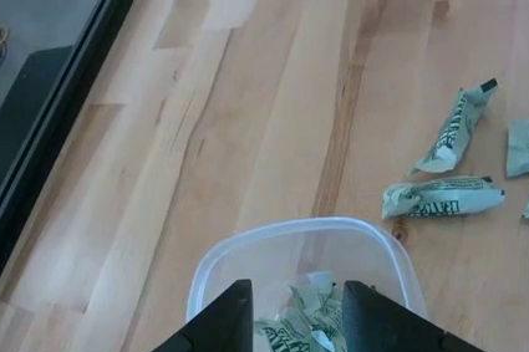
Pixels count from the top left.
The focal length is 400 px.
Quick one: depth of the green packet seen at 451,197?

18.4 centimetres

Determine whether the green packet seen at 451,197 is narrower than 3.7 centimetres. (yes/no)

yes

